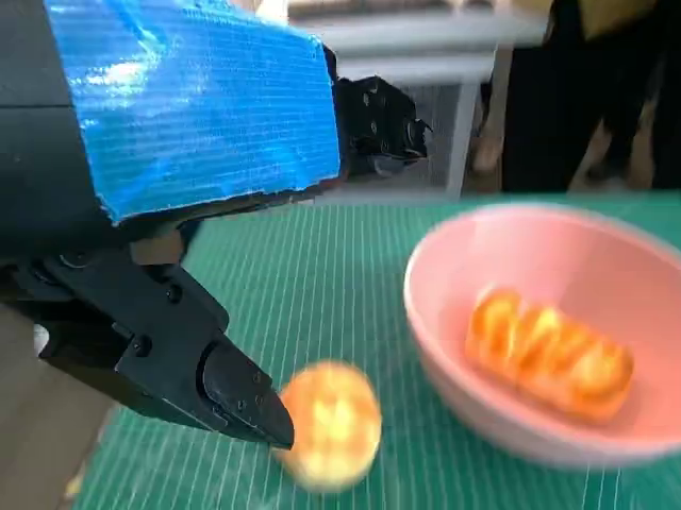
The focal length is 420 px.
From the lens, the spot at pixel (577, 82) is about 1.11 meters away.
The distance from the spot at pixel (605, 380) to the spot at pixel (126, 457) is 0.33 meters.
The estimated distance from the spot at pixel (319, 284) to the spot at pixel (392, 360) is 0.12 meters.
